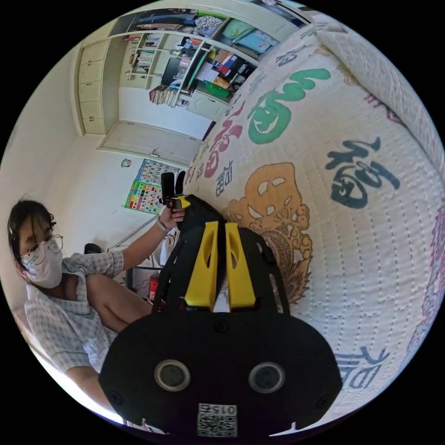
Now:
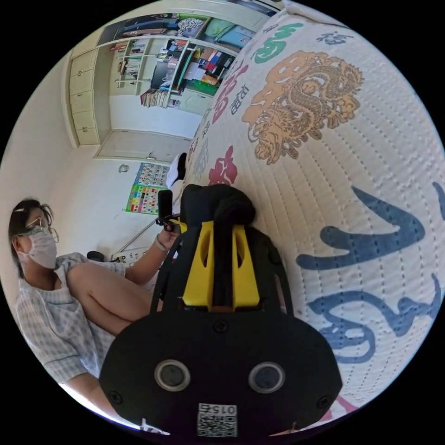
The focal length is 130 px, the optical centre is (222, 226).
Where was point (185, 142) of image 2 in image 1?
[190, 141]
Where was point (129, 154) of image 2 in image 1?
[133, 148]
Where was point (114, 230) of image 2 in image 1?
[112, 225]
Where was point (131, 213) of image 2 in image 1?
[129, 210]
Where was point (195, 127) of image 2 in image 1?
[202, 127]
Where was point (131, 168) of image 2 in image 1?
[134, 163]
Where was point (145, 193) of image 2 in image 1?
[145, 191]
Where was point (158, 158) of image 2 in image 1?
[161, 156]
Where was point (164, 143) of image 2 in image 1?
[169, 140]
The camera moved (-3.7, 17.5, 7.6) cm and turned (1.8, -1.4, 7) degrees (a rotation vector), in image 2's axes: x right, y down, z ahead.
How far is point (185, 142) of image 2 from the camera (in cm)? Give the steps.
Match in image 1: (190, 141)
Lens distortion: too large to triangulate
Estimated depth ≈ 257.1 cm
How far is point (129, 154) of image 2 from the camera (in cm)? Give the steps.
Match in image 1: (133, 148)
Lens distortion: too large to triangulate
Estimated depth ≈ 187.1 cm
